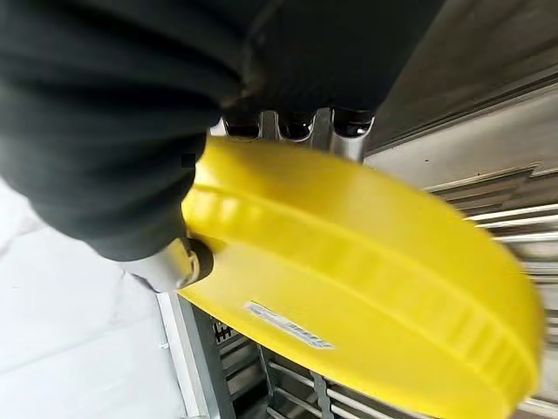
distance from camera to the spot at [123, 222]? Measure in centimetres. Estimated at 6.3 cm.
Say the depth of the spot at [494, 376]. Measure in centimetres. The spot at [494, 376] sits about 8.8 cm away.
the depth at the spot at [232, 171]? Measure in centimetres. Looks like 9.6 cm.
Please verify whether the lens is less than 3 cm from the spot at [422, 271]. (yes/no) No.
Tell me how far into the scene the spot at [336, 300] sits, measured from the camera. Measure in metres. Roughly 0.124 m from the viewpoint.
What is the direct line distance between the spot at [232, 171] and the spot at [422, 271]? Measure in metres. My estimate is 0.067 m.
